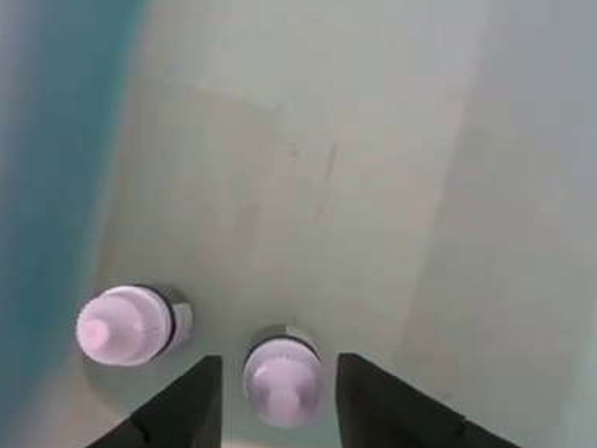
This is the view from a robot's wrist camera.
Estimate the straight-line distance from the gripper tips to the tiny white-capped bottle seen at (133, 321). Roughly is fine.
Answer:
0.03 m.
